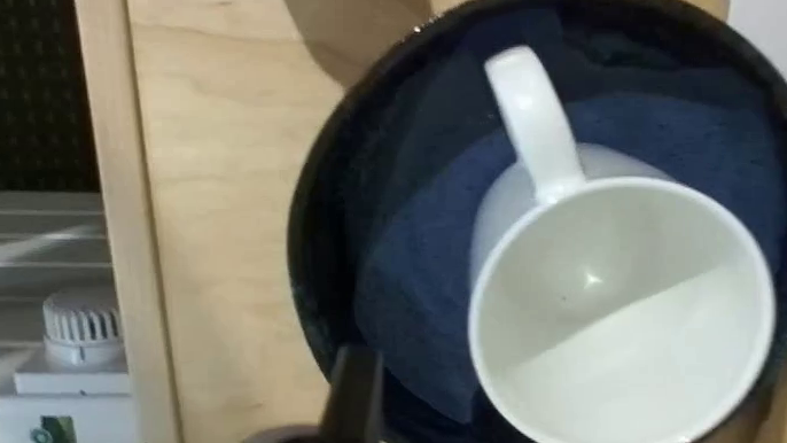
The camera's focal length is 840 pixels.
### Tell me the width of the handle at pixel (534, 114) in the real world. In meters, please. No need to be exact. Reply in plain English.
The breadth of the handle at pixel (534, 114) is about 0.02 m.

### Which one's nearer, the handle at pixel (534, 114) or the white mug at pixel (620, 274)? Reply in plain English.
Weighing the handle at pixel (534, 114) against the white mug at pixel (620, 274) for camera distance, the nearer is the handle.

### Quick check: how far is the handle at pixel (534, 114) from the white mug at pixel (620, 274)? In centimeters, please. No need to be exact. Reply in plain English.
The 3D distance between the handle at pixel (534, 114) and the white mug at pixel (620, 274) comes to 10 cm.

